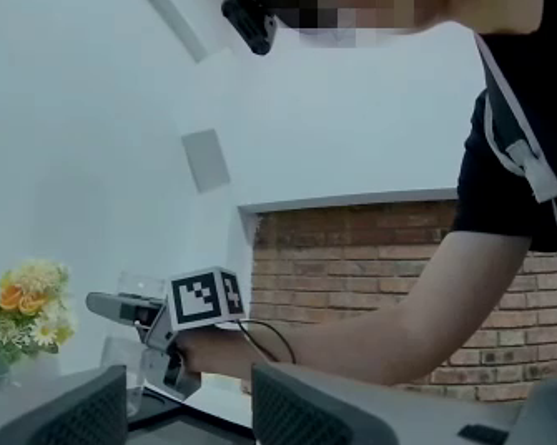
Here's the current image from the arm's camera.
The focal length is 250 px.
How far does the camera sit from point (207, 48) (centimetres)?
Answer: 101.5 centimetres.
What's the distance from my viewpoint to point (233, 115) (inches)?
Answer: 38.6 inches.
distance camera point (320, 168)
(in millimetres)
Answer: 934 millimetres.
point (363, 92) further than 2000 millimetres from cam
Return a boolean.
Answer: False
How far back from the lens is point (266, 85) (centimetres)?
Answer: 116.4 centimetres.
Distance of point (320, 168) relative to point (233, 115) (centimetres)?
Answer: 40.0 centimetres.
